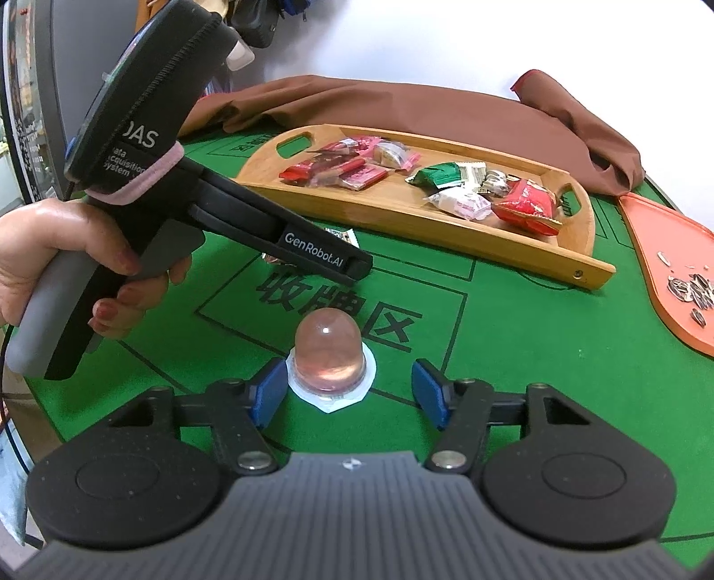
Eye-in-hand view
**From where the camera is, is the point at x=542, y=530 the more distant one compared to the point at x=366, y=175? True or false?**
False.

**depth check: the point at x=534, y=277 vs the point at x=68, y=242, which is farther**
The point at x=534, y=277.

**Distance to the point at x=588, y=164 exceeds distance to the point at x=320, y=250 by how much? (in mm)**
243 millimetres.

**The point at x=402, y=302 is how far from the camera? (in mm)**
215 millimetres.

